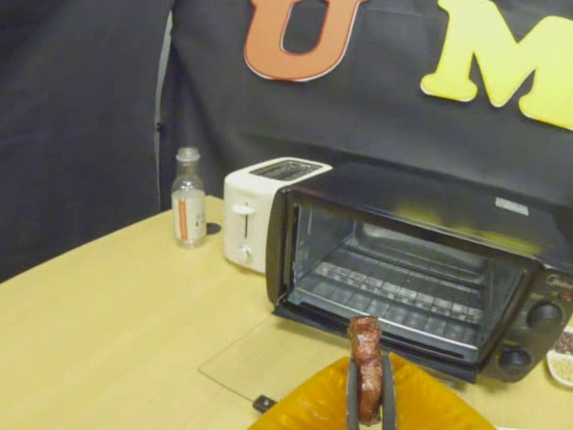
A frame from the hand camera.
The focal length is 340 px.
camera to the oven at <425, 273> distance pls
I need it in cm. Leave out the unit.
Answer:
46.4
In this picture, how far from the camera is point <169, 180>, in cm? Leave out the unit.
Answer:
95.2
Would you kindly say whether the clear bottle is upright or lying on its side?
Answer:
The clear bottle is standing upright.
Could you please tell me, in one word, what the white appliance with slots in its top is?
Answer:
Toaster
What's the depth of point <111, 305> in this frame, in cm? Leave out the unit.
Answer:
42.4
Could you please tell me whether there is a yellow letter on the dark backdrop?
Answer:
Yes, there is a yellow letter on the dark backdrop.
Hey, which is nearer the camera, the spot at <323, 418> or point <281, 220>?
Answer:
spot at <323, 418>
